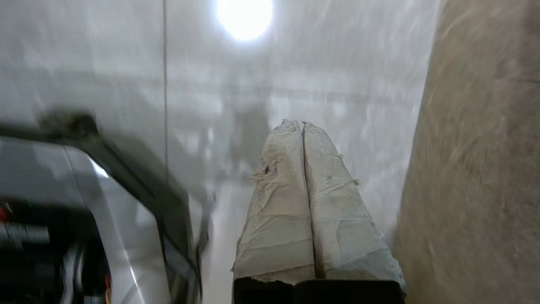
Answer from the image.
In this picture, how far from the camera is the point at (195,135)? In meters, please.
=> Its depth is about 0.719 meters.
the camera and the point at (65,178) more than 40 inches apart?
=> No.
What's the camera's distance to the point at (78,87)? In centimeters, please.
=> Around 66.2 centimeters.
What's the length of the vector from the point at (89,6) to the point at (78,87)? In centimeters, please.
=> They're about 16.7 centimeters apart.
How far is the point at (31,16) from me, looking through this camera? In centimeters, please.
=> Maybe 61.1 centimeters.
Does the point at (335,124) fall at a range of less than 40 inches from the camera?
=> Yes.
